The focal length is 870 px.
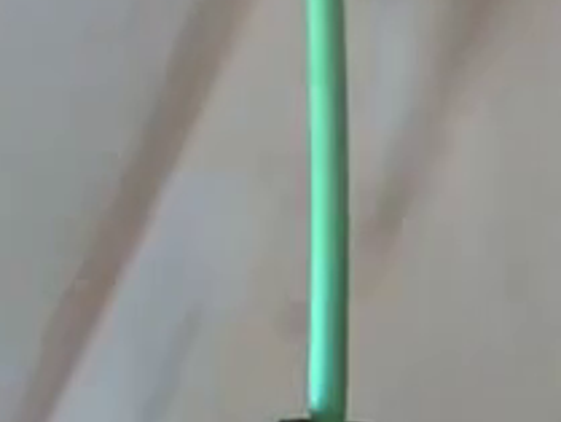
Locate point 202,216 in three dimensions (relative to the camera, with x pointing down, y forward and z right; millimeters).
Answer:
(1, 150, -14)

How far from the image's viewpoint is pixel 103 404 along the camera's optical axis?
0.477 feet

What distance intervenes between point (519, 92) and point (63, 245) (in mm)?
86

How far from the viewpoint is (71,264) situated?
146 millimetres

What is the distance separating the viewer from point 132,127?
14.9cm

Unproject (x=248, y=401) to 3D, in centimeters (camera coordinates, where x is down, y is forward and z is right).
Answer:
(3.3, 15.0, -0.6)

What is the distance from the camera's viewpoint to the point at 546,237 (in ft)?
0.529

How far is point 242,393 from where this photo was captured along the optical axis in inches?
5.89

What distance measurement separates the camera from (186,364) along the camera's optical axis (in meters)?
0.148

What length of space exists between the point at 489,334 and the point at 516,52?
5.1 cm

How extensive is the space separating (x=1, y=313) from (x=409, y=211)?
73mm

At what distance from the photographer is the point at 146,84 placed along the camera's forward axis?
150mm

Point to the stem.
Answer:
(326, 369)

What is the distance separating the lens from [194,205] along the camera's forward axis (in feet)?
0.493
